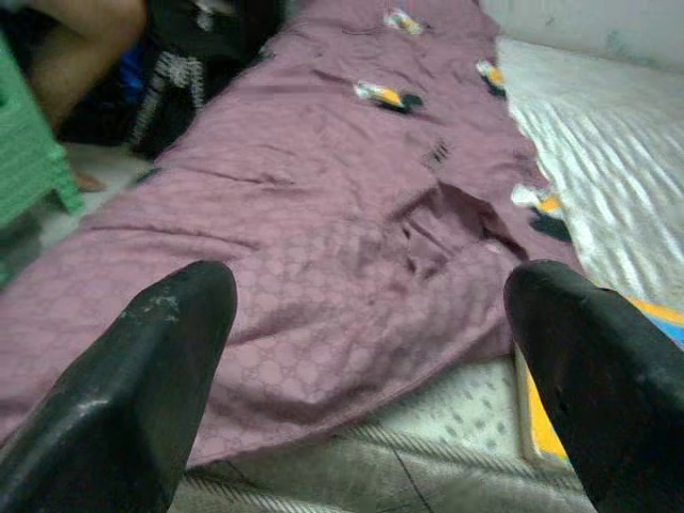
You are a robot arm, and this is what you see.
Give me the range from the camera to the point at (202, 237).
about 38 centimeters

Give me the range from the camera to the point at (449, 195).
about 42 centimeters

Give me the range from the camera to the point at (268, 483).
about 31 centimeters

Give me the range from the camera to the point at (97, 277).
about 34 centimeters

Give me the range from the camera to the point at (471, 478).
about 30 centimeters

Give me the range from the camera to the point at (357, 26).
about 100 centimeters

